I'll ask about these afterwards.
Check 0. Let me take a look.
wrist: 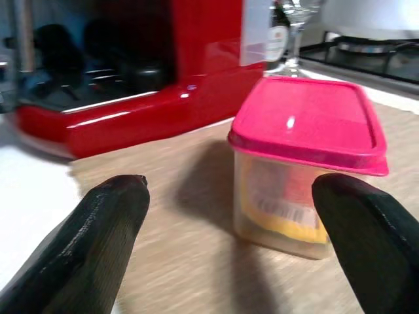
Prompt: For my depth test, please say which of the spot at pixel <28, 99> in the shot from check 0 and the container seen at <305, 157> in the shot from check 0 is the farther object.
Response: The spot at pixel <28, 99> in the shot from check 0

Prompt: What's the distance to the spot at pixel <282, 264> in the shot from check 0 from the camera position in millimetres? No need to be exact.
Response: About 137 mm

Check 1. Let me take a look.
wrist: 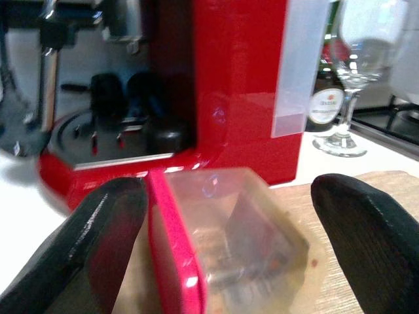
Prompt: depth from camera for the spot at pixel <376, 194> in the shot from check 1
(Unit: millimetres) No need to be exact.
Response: About 74 mm

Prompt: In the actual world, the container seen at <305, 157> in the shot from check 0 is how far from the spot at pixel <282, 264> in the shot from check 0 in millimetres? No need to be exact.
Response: About 61 mm

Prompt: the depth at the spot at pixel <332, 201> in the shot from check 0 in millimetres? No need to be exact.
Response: About 88 mm

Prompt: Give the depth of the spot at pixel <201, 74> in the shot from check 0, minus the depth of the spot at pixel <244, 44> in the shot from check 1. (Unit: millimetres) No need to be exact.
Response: 52 mm

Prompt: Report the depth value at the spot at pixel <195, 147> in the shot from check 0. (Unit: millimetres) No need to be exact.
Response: About 238 mm

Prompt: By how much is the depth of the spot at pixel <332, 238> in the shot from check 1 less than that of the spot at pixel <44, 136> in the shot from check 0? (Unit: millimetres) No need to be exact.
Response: 133 mm

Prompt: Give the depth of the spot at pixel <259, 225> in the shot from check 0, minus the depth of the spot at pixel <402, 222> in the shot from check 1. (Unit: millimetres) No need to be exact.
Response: 79 mm

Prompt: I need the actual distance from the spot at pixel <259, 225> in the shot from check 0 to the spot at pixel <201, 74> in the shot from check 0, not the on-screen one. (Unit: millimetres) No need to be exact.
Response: About 160 mm

